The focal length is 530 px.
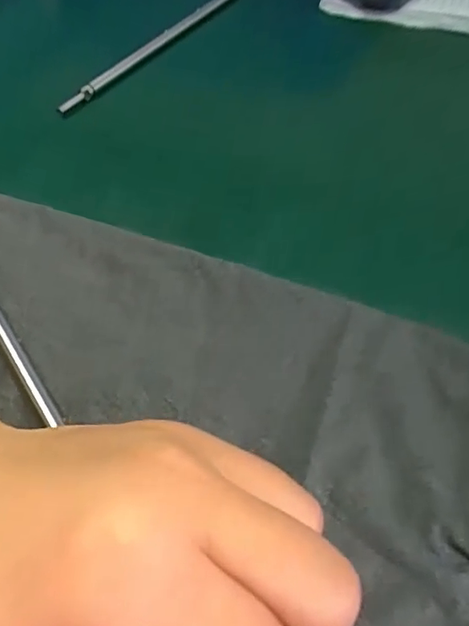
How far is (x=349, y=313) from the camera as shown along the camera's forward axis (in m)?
0.201

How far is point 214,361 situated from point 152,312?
3.3 cm

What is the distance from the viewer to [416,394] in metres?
0.185

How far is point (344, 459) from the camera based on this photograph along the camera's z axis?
16.8 centimetres

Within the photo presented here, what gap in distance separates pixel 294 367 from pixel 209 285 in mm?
49

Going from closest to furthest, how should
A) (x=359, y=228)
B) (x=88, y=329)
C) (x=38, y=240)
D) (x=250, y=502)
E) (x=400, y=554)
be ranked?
(x=250, y=502)
(x=400, y=554)
(x=88, y=329)
(x=38, y=240)
(x=359, y=228)

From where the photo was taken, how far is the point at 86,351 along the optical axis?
0.199m

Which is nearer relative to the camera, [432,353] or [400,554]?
[400,554]

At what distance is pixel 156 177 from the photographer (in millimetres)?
556

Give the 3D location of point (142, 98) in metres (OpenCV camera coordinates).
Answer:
(-0.080, -0.186, 0.443)

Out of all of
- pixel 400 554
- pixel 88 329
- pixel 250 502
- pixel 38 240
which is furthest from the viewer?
pixel 38 240

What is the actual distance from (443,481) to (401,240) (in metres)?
0.564

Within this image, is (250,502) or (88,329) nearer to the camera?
(250,502)

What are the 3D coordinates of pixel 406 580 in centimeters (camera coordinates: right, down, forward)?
(4.7, 7.3, 15.0)

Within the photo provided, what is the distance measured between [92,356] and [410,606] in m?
0.129

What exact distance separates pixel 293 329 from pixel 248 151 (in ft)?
1.298

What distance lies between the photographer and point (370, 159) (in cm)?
58.4

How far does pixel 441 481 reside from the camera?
166 mm

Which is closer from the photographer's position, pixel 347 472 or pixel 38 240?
pixel 347 472

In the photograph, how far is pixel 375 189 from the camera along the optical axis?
0.625m

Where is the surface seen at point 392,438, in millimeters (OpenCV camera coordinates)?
(51, 40, 174)

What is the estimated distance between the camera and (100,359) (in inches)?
7.81

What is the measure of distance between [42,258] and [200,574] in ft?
0.527
